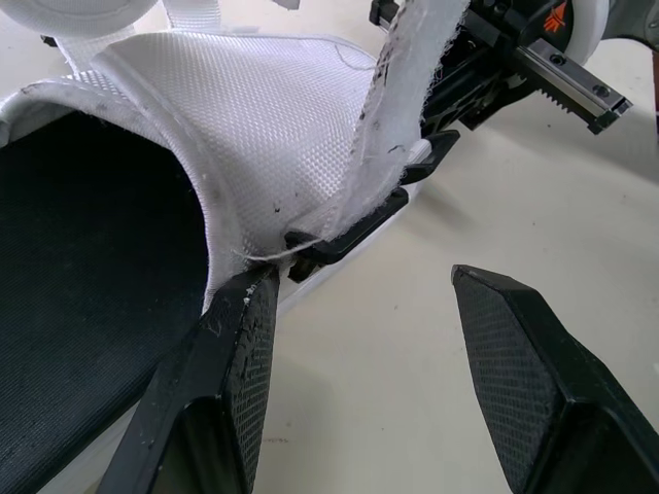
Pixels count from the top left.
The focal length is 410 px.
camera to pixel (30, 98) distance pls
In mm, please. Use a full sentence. The distance from the camera to pixel (30, 98) is 99 mm.
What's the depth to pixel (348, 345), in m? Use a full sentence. Along the camera's viewing axis, pixel (348, 345) is 0.135 m out.
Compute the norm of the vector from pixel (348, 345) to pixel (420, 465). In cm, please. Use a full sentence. The direct distance between pixel (348, 345) and pixel (420, 465) works out to 4.2 cm.
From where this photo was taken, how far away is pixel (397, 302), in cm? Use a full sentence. In camera coordinates, pixel (397, 302) has a depth of 14.9 cm.
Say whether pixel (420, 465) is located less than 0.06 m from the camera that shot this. no
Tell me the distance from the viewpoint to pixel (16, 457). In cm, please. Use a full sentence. Measured from the camera, pixel (16, 457) is 7.4 cm away.
